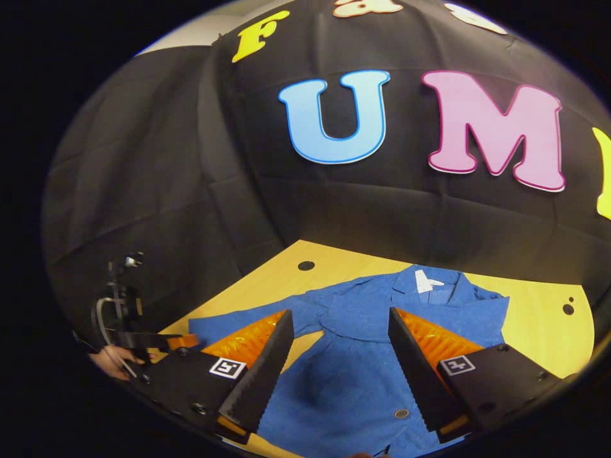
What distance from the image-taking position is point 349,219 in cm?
62.6

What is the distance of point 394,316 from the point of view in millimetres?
120

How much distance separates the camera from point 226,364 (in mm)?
68

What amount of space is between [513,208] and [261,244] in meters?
0.892

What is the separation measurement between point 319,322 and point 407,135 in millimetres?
530

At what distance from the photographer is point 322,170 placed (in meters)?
0.583

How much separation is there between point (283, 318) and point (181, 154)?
0.771 meters

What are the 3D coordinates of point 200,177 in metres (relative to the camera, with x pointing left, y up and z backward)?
(0.404, 0.216, -0.677)

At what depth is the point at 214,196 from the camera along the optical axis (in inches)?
28.07

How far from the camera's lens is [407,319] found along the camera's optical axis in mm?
111

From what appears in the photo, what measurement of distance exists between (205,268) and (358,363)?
31.03 inches

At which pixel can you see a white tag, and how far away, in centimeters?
(422, 280), 46.7 centimeters

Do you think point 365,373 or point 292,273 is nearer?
point 365,373

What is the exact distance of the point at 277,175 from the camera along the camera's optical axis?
0.687 meters

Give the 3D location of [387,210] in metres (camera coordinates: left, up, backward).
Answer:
(-0.225, 0.059, -0.532)

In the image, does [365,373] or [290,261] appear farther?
[290,261]

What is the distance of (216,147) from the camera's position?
634 millimetres

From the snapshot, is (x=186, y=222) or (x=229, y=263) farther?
(x=229, y=263)

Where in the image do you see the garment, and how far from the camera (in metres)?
(351, 375), 0.255 metres
